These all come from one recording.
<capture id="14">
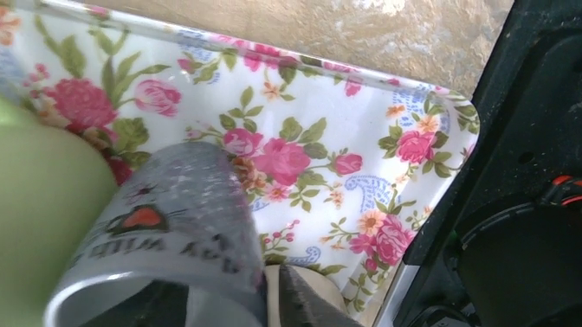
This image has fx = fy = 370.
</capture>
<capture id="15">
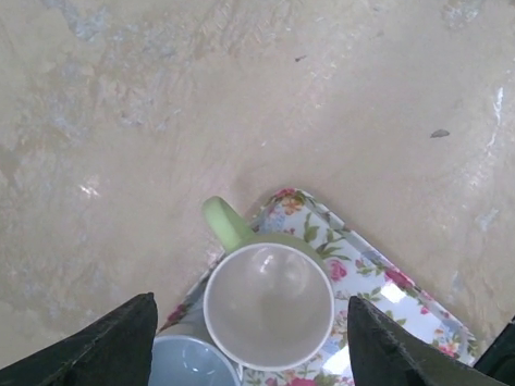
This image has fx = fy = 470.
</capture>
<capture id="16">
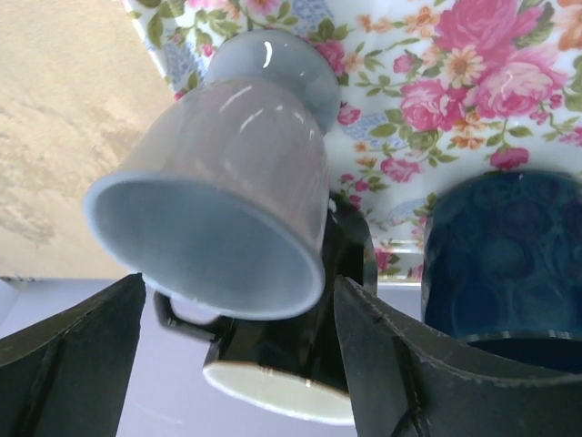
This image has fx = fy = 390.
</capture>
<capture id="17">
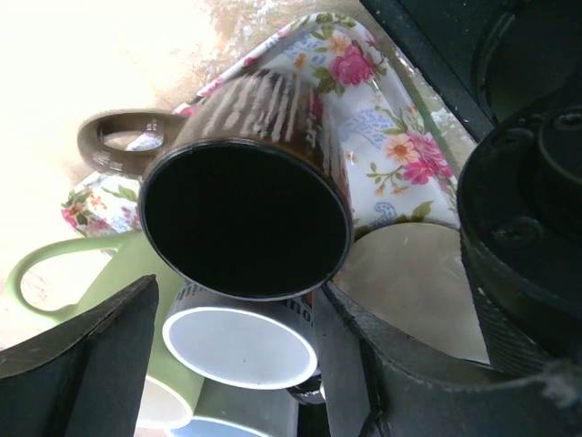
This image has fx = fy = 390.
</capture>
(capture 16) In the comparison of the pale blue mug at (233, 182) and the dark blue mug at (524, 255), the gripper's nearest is the pale blue mug.
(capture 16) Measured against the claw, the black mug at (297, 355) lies right.
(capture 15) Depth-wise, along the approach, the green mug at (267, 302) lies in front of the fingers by 88 millimeters.
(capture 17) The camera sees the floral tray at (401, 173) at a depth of 192 millimeters.
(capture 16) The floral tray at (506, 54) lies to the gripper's right.
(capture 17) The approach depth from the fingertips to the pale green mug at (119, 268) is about 39 millimeters.
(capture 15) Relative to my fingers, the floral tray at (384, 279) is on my right.
